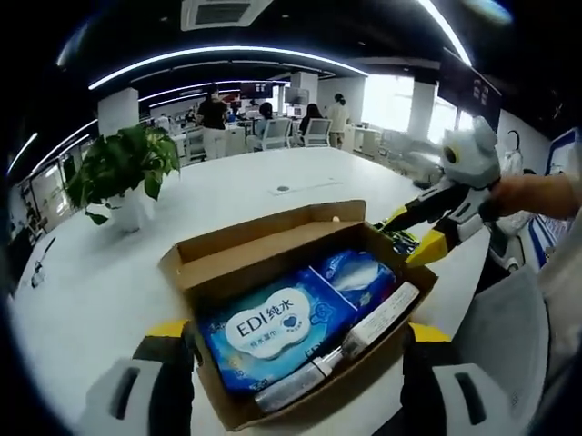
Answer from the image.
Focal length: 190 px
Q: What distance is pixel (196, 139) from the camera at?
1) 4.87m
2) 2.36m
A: 2) 2.36m
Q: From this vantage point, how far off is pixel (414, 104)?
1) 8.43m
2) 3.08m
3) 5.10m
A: 2) 3.08m
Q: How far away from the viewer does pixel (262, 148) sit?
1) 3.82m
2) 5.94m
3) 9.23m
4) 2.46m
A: 4) 2.46m
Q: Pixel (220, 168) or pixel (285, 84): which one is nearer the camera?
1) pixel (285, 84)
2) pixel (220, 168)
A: 2) pixel (220, 168)
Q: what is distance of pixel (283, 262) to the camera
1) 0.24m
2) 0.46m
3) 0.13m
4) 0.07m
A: 1) 0.24m
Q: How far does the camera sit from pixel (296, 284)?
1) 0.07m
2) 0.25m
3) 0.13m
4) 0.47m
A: 2) 0.25m
